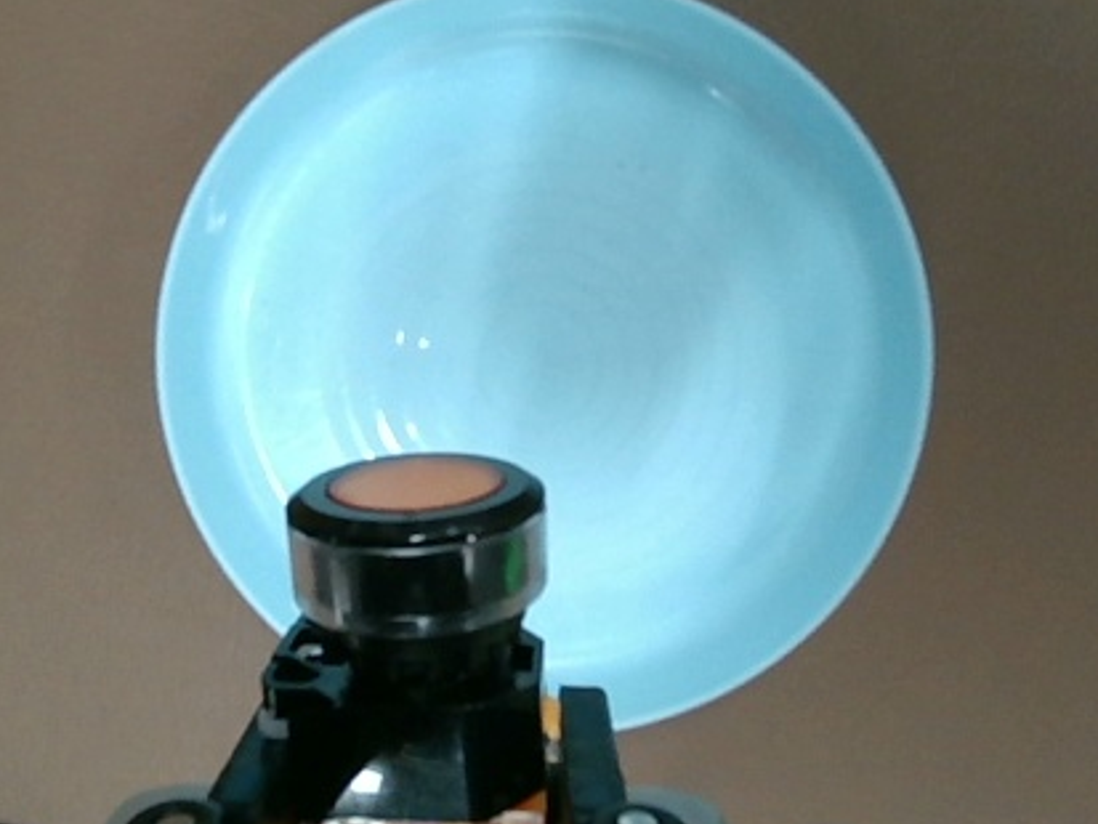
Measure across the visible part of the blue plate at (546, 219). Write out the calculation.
Actual size ≈ 18.4 cm
Edge pixels: (181, 225), (920, 435)
Size in the image = √((920 - 181)² + (435 - 225)²) = 768 px
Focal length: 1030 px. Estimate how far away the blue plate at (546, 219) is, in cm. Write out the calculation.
Depth = focal length × actual size / size in the image = 1030 × 18.4 / 768 = 24.7 cm
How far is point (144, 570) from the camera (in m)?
0.279
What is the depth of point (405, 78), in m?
0.245
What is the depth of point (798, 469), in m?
0.259
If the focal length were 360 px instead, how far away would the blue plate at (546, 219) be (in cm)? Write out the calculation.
Depth = focal length × actual size / size in the image = 360 × 18.4 / 768 = 8.6 cm
